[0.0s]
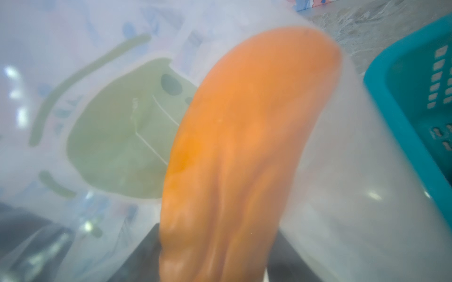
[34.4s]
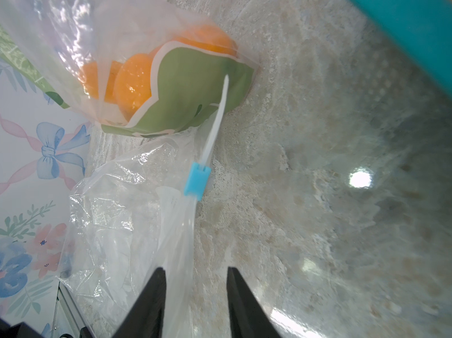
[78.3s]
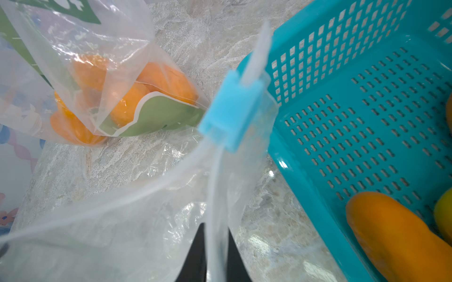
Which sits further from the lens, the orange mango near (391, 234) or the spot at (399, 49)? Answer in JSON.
{"answer": "spot at (399, 49)"}
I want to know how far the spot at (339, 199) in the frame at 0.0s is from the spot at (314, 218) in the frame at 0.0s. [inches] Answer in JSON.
{"answer_in": 1.6}
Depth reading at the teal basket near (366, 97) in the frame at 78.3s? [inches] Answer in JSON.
{"answer_in": 8.2}
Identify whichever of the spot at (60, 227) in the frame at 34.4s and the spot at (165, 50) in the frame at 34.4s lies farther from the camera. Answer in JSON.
{"answer": "spot at (60, 227) in the frame at 34.4s"}
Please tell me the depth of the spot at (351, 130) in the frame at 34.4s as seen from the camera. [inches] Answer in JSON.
{"answer_in": 6.7}
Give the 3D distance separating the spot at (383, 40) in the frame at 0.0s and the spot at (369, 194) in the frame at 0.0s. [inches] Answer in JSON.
{"answer_in": 8.0}
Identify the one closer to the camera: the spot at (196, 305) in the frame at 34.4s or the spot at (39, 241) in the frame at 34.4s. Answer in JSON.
{"answer": "spot at (196, 305) in the frame at 34.4s"}
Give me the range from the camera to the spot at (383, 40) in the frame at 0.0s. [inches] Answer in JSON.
{"answer_in": 8.8}
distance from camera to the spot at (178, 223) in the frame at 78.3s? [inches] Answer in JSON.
{"answer_in": 10.1}
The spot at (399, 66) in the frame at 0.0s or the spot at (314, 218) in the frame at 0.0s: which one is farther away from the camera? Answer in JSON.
{"answer": "spot at (314, 218) in the frame at 0.0s"}
